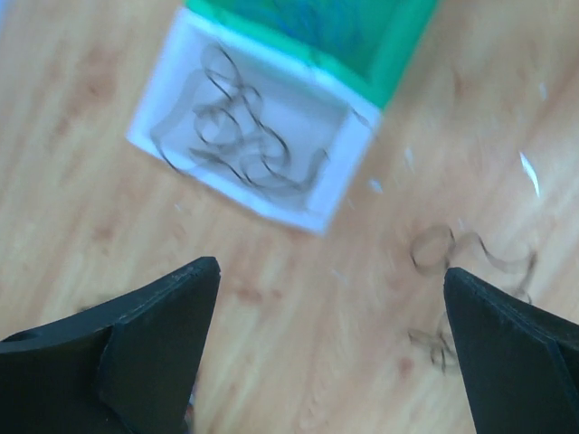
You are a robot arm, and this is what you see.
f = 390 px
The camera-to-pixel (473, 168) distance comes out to 13 inches.
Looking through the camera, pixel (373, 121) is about 13 inches away.
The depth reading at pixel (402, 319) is 14 inches.
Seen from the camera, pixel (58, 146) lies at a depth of 19 inches.
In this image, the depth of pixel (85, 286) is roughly 18 inches.
